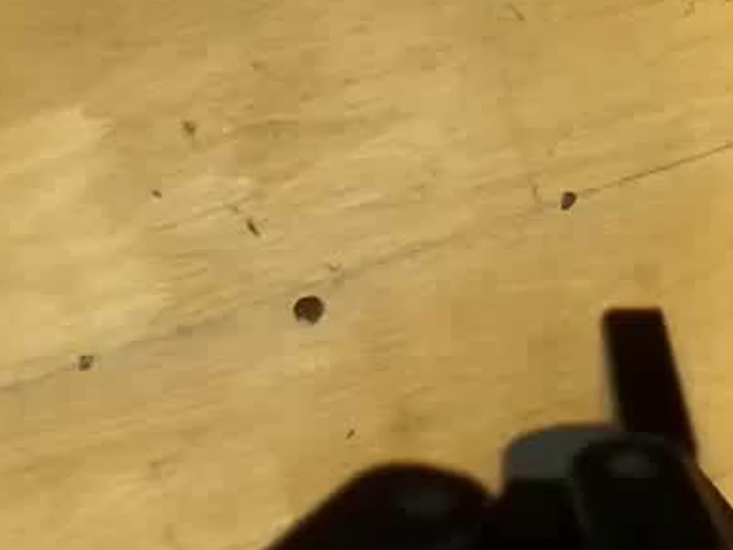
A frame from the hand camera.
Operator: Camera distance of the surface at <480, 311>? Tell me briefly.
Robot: 45.8 cm.
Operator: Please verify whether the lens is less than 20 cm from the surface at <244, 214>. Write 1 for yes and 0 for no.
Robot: 0
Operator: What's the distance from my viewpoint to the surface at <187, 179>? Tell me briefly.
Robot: About 42.5 cm.
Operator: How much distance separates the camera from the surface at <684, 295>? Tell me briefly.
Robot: Depth: 47.0 cm.
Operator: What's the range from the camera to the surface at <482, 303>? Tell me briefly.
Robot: 45.7 cm, roughly.
